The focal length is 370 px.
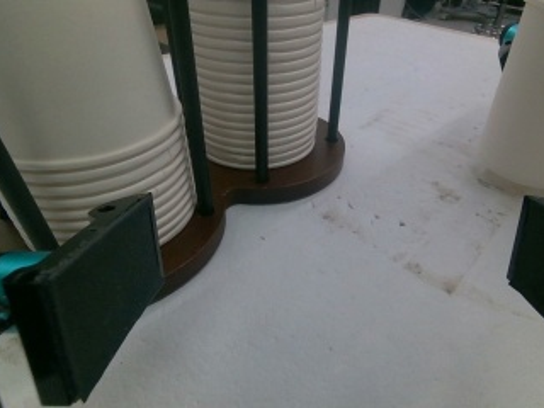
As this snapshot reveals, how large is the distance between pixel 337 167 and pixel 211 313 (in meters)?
0.117

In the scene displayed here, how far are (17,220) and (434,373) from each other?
0.149 metres

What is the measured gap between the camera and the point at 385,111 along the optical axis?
0.304 meters

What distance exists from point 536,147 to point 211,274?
184 mm

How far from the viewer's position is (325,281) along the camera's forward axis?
0.162 meters

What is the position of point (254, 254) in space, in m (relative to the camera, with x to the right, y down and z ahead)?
(-0.008, 0.024, 0.175)

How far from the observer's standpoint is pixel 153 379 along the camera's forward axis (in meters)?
0.128

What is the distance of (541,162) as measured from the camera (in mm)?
194

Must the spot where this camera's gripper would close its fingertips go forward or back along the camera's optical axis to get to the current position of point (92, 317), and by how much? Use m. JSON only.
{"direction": "back", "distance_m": 0.043}

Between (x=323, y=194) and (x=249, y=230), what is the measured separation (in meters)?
0.052

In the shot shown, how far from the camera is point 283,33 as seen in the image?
0.169 metres

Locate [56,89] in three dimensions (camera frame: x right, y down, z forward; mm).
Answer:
(-64, -35, 116)

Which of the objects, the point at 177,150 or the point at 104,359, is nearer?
the point at 104,359

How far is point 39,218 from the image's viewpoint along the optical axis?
0.124 meters

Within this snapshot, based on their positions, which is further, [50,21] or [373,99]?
[373,99]

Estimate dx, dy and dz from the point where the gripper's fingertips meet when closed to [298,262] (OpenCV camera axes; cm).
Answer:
(-0.6, 2.0, 5.8)

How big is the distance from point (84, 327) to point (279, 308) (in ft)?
0.308

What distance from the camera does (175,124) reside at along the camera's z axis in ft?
0.494

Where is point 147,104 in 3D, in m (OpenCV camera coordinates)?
(-0.044, -0.036, 0.135)

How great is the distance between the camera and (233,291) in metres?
0.158

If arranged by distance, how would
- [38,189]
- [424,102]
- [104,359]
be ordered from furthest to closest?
[424,102] → [38,189] → [104,359]

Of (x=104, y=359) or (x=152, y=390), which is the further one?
(x=152, y=390)

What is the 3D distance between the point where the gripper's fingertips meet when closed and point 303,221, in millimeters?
81

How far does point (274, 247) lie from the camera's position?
0.585ft

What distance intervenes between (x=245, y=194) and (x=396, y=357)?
11.0 centimetres

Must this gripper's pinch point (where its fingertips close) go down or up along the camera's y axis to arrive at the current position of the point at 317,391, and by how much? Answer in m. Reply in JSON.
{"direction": "down", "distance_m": 0.056}

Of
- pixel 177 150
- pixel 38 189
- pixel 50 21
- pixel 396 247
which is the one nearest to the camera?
pixel 50 21
